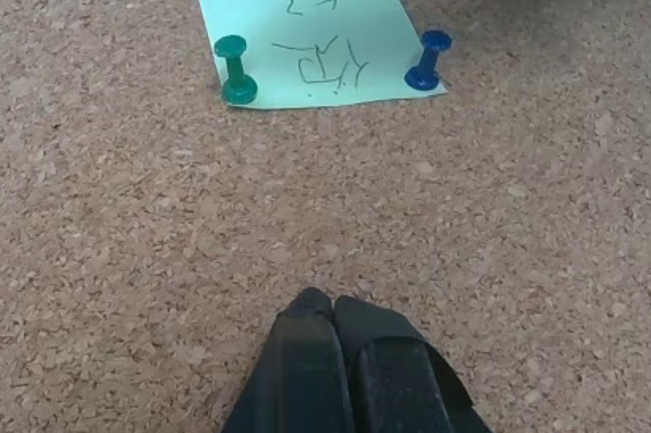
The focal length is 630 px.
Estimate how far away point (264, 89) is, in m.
0.139
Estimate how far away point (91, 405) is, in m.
0.097
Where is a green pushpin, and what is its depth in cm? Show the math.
Pixel: (235, 70)
Endpoints: (229, 35), (242, 105)
Span in the image = sqrt((242 - 229)**2 + (105 - 35)**2) = 71 px
True span ~ 1.5 cm
Depth = focal length * true span / span in the image = 630 * 1.5 / 71 = 13.3 cm
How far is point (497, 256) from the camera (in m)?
0.119
